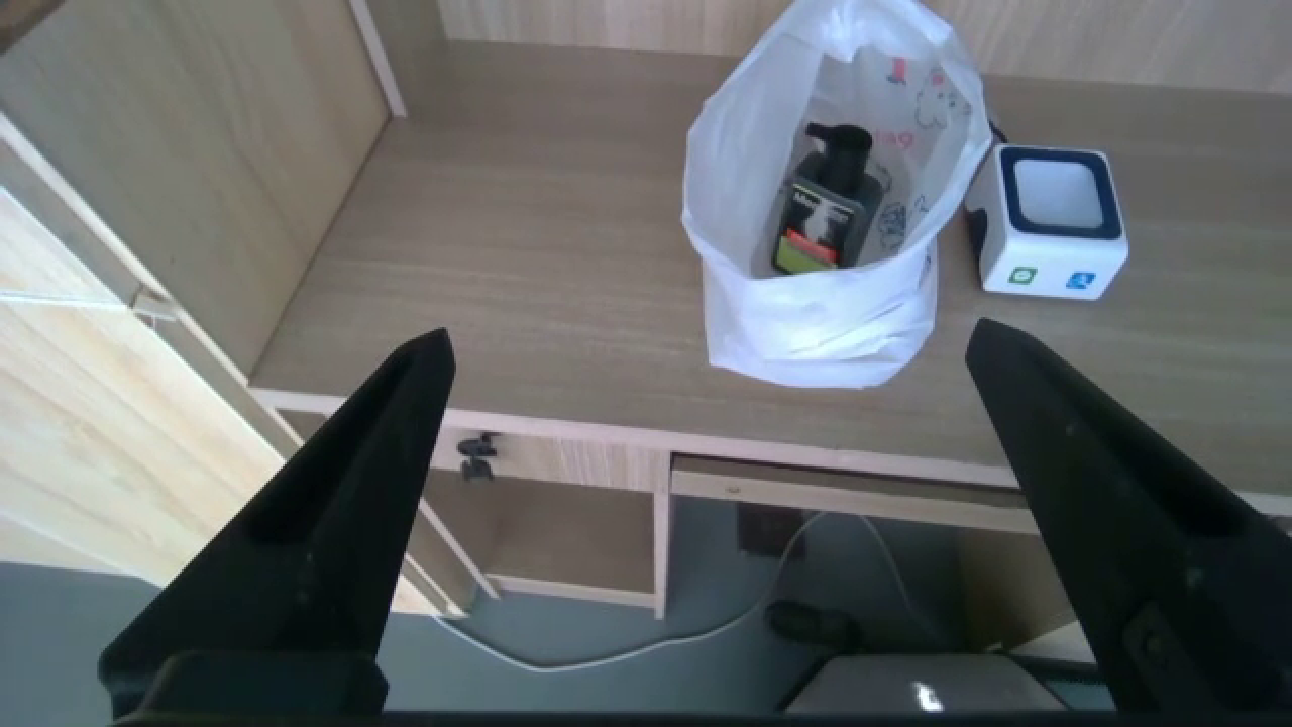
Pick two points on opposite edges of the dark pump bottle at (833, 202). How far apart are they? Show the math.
True span ≈ 6.4 cm
Endpoints: (787, 191), (876, 212)
Apparent span = √((876 - 787)² + (212 - 191)²) = 91 px
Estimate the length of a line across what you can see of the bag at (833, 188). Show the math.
True span ≈ 19.1 cm
Endpoints: (687, 143), (944, 223)
Apparent span = √((944 - 687)² + (223 - 143)²) = 269 px
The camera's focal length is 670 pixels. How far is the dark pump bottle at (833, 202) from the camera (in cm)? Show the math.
Distance from the camera = focal length · true span / apparent span = 670 · 6.4 / 91 = 47.1 cm
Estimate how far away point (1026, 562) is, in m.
0.91
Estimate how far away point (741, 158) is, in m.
0.53
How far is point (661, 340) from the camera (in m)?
0.52
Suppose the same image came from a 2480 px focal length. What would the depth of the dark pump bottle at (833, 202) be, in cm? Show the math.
Distance from the camera = focal length · true span / apparent span = 2480 · 6.4 / 91 = 174.4 cm
